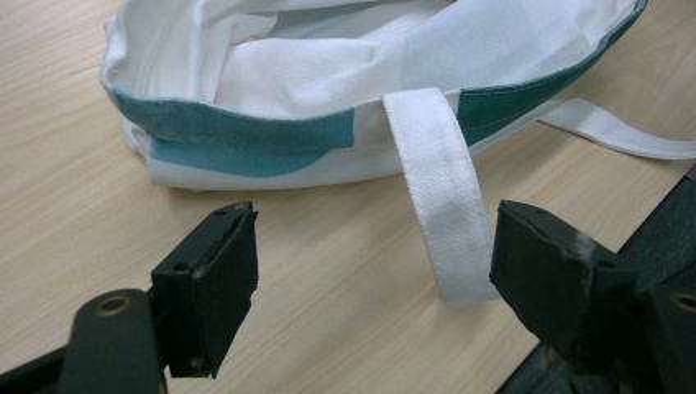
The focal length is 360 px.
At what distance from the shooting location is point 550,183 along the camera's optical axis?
8.23 inches

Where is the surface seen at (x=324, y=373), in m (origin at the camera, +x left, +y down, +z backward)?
(0.011, 0.077, -0.155)

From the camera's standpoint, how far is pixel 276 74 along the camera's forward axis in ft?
0.569

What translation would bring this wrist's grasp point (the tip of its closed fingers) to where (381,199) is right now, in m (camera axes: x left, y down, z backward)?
(-0.009, -0.006, -0.082)

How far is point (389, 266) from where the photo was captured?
17.9 centimetres

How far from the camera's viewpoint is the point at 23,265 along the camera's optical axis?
0.166 meters

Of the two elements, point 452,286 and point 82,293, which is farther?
point 82,293

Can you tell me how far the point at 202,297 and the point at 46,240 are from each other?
0.520ft

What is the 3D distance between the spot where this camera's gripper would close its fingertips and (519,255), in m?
0.043

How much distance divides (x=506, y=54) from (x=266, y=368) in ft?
0.651

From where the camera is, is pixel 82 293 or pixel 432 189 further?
pixel 82 293

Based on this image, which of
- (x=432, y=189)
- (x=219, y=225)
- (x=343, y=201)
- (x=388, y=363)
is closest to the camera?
(x=219, y=225)

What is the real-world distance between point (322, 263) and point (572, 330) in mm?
123

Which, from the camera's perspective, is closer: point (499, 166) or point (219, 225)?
point (219, 225)

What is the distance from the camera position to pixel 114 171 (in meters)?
0.191

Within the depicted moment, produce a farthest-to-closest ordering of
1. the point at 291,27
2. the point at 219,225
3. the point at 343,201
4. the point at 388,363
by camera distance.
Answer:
the point at 291,27 > the point at 343,201 > the point at 388,363 > the point at 219,225

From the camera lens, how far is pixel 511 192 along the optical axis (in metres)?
0.204

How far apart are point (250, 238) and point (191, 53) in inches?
4.82

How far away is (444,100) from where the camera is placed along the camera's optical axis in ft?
0.445

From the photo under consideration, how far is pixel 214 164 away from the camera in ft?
0.534

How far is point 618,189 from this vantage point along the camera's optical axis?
0.210 m

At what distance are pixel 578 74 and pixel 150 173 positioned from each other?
208 millimetres

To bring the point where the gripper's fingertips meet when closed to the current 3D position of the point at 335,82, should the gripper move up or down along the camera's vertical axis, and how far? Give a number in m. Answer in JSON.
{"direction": "up", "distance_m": 0.061}

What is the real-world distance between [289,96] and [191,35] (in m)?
0.055

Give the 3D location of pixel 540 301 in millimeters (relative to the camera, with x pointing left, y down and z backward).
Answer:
(-42, 23, -78)

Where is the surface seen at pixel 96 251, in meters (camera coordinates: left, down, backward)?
(0.122, 0.026, -0.171)

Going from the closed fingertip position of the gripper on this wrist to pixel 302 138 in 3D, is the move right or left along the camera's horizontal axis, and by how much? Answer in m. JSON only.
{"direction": "left", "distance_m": 0.029}
